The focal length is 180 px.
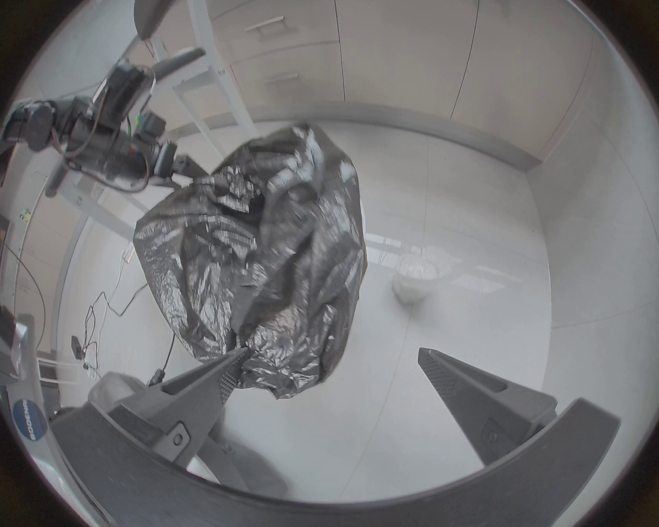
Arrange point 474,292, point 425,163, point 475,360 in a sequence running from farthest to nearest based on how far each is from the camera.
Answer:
point 425,163 → point 474,292 → point 475,360

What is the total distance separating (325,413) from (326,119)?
1.008 m

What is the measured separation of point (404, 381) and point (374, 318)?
0.151 metres

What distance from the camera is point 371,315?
36.9 centimetres

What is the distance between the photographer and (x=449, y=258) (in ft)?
1.273

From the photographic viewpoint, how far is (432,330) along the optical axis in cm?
34.0

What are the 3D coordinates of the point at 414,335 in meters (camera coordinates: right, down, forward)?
(0.182, 0.154, 0.342)

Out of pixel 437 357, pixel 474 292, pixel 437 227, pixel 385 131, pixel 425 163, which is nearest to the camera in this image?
pixel 437 357

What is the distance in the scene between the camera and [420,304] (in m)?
0.363

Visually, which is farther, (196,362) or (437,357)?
(196,362)

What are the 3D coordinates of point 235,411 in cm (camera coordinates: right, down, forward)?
(-22.5, 35.6, 31.6)

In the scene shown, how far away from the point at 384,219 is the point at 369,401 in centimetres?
42.9

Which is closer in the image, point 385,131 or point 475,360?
point 475,360

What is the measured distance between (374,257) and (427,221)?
0.183m

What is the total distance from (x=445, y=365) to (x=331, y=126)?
831mm

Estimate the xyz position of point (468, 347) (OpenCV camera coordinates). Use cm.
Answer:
(31.5, 18.9, 31.4)

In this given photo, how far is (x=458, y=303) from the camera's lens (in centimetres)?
35.0

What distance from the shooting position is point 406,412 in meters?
0.289

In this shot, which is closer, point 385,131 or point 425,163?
point 425,163

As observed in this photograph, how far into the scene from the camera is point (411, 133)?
1.854ft

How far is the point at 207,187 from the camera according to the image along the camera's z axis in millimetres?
188

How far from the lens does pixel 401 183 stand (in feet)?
1.574

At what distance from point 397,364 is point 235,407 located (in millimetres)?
391
